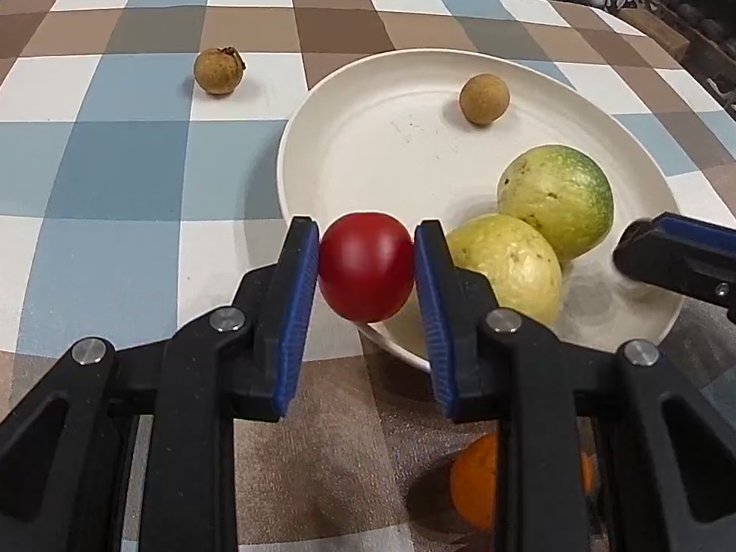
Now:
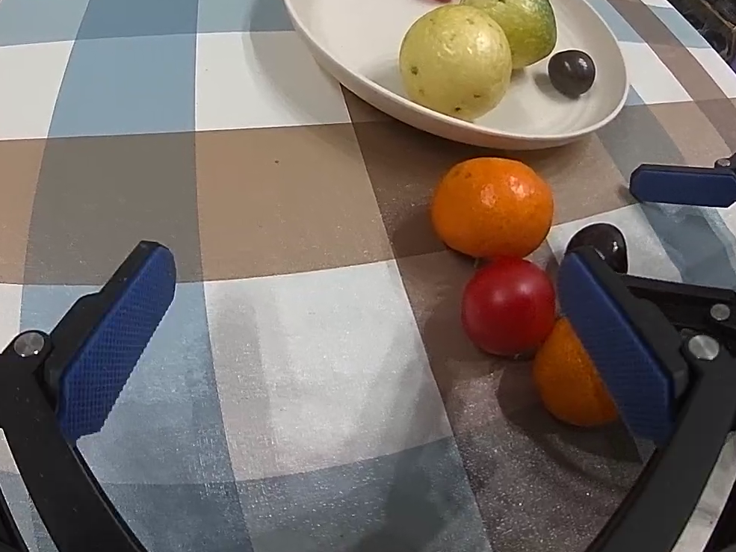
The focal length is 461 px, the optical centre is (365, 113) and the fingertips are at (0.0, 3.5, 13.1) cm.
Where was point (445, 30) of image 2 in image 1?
[483, 272]
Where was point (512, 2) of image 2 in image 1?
[565, 197]
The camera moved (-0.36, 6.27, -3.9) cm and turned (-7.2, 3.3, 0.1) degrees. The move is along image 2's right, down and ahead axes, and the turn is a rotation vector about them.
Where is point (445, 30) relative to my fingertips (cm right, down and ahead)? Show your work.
In image 1: (483, 272)
Lens distortion: small
With the camera's turn undone = (483, 272) rotated by (7.2, -3.3, -0.1) degrees = (452, 208)
Parallax in y = 208 − 30 = 178 px
Pixels from centre = 208 − 113 = 95 px
Depth = (focal length × move down − pixels from centre × move ahead) ÷ parallax = (461 × 6.27 − 95 × (-3.9)) ÷ 178 = (2890.47 − (-370.5)) ÷ 178 = 3260.97 ÷ 178 = 18.3 cm
Right of the camera ≈ 3.3 cm
Down from the camera ≈ -3.4 cm
Offset = (right, down, depth) − fingertips = (3.3, -3.4, 18.3) − (0.0, 3.5, 13.1) = (3.3, -6.9, 5.2) cm
Between the fingers? no
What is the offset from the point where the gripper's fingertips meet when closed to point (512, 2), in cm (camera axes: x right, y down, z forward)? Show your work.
In image 1: (565, 197)
Lens distortion: too large to triangulate
Depth ≈ 20.5 cm
Right of the camera ≈ 7.0 cm
Down from the camera ≈ -5.2 cm
Offset = (right, down, depth) − fingertips = (7.0, -5.2, 20.5) − (0.0, 3.5, 13.1) = (7.0, -8.7, 7.4) cm
Between the fingers? no
